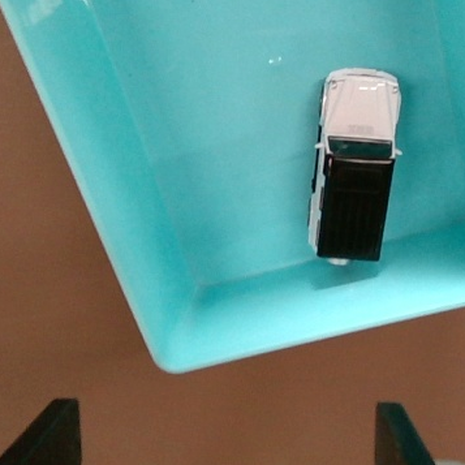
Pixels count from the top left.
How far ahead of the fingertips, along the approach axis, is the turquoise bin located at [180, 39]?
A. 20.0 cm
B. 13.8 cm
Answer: A
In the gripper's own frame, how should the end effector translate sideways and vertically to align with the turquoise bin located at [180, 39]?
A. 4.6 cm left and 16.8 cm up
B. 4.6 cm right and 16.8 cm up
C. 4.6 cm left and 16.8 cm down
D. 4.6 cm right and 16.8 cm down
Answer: A
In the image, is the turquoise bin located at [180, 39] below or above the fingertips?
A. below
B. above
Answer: B
